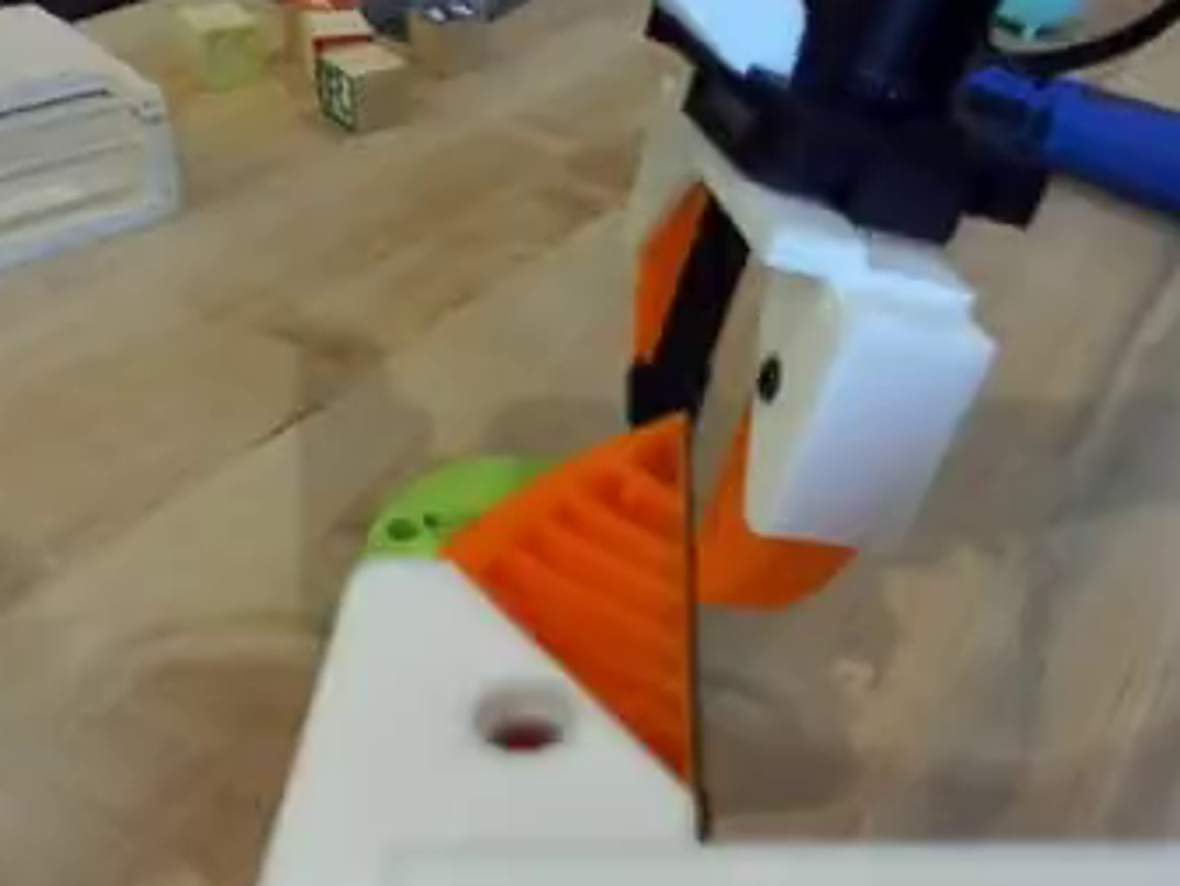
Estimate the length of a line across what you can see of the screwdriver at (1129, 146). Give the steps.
Actual size ≈ 4.4 cm
Edges: (1114, 194), (1144, 104)
Apparent size = √((1144 - 1114)² + (194 - 104)²) = 95 px
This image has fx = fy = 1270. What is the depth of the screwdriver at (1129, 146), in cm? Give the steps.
Depth = focal length · actual size / apparent size = 1270 · 4.4 / 95 = 58.8 cm
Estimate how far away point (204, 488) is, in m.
0.399
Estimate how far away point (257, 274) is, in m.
0.496
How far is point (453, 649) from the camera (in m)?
0.119
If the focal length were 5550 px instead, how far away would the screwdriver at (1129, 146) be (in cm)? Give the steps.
Depth = focal length · actual size / apparent size = 5550 · 4.4 / 95 = 257.1 cm
